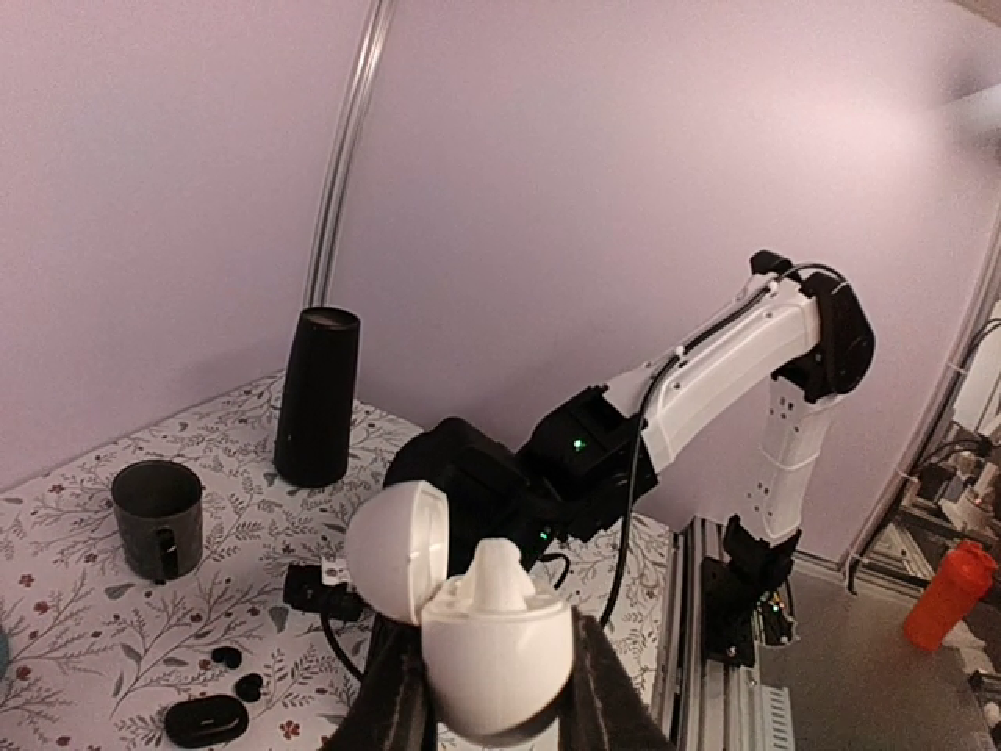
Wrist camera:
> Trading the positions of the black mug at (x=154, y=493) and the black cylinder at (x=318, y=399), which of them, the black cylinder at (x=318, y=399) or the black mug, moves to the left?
The black cylinder.
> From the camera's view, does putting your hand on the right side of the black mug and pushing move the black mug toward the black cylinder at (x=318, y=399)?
No.
